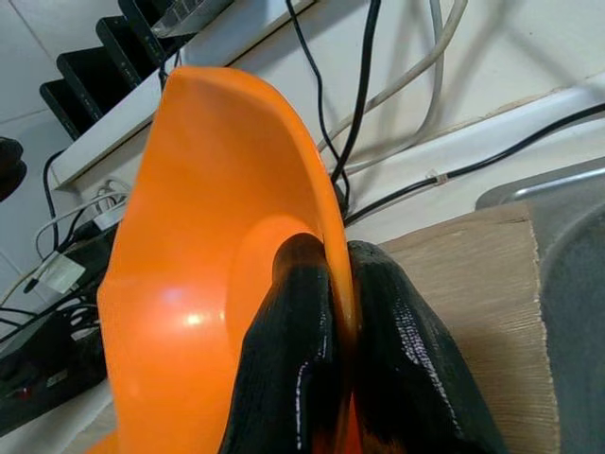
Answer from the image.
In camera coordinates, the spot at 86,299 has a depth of 46.1 centimetres.
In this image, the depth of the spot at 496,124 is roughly 33.6 centimetres.
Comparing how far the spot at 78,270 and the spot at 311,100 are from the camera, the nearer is the spot at 311,100.
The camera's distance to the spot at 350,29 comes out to 34.7 centimetres.
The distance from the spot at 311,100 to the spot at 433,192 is 15.8 centimetres.
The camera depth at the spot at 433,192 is 35.0 centimetres.
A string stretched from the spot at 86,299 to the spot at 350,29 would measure 42.9 centimetres.
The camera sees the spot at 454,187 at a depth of 33.7 centimetres.
